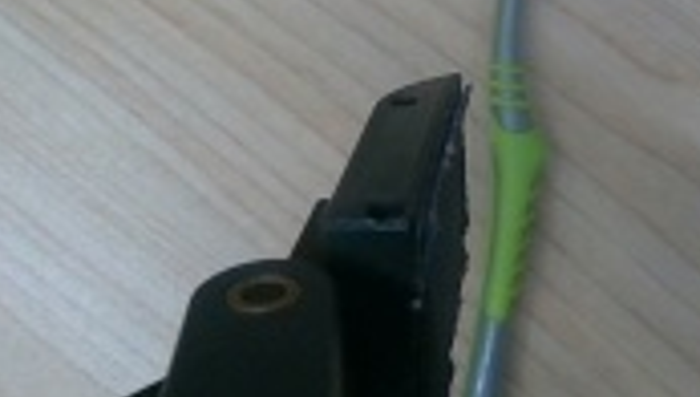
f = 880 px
Check: the surface at [180, 309] nearer than 100 millimetres to camera? (yes/no) -> no
Would you say the surface at [471, 50] or the surface at [390, 269] is farther from the camera? -> the surface at [471, 50]
Tell me how far into the scene the surface at [507, 151] sits, measured from the camera. Report lengths in mm. -> 171 millimetres
what is distance of the surface at [232, 257] to the camera
Report lengths in mm. -> 188 millimetres
How far does the surface at [495, 253] sit from the surface at [232, 257], in mm? -> 54 millimetres
